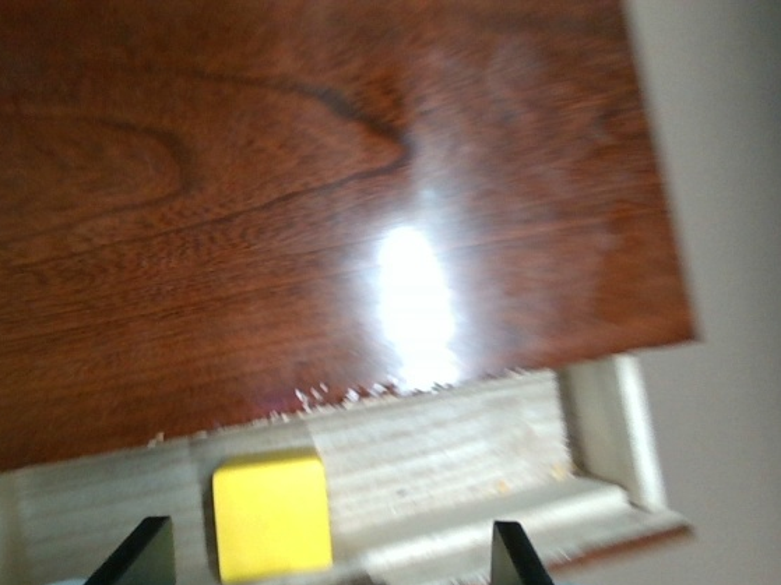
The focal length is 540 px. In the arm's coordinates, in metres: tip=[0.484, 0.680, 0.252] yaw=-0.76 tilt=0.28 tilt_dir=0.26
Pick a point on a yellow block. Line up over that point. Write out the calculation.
Yellow block: at (273, 513)
Where the gripper would land: (320, 488)
Gap right in the picture: about -0.021 m
Gap up in the picture: about -0.011 m
Picture right, in the arm's axes = (cos(yaw), sin(yaw)) = (cos(-0.76), sin(-0.76)) = (0.725, -0.689)
Picture up, in the arm's axes = (-sin(yaw), cos(yaw)) = (0.689, 0.725)
Move = gap right * picture right + gap up * picture up = -0.021 * (0.725, -0.689) + (-0.011) * (0.689, 0.725) = (-0.023, 0.006) m
New position = tip + move = (0.484, 0.680) + (-0.023, 0.006) = (0.461, 0.686) m
Length of the move = sqrt((-0.023)^2 + 0.006^2) = 0.024 m
Lined up before the move (within 0.02 m)? 0.024 >= 0.02, so no
